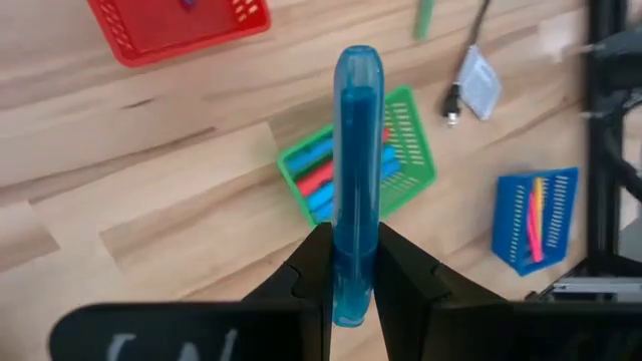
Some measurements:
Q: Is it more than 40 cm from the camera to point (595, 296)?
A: yes
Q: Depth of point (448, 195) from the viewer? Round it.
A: about 45 cm
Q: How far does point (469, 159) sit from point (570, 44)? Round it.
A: about 26 cm
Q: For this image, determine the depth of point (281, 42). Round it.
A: about 31 cm
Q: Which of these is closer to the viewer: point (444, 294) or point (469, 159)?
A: point (444, 294)
